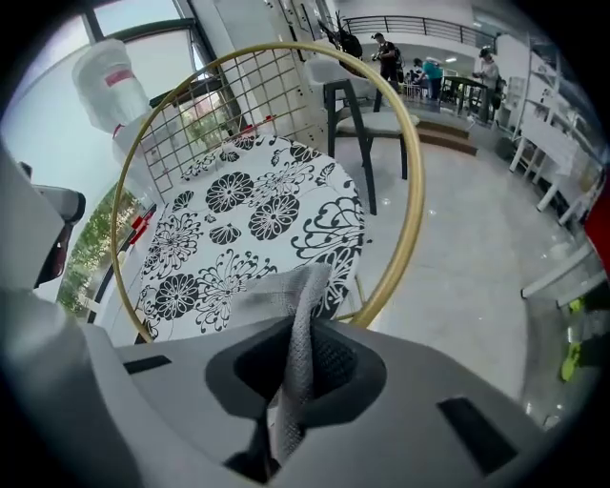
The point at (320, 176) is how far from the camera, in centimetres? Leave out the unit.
18.2
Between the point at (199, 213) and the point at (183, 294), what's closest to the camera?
point at (183, 294)
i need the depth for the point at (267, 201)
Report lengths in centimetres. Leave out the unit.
21.8
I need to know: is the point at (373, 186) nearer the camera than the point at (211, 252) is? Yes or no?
No.
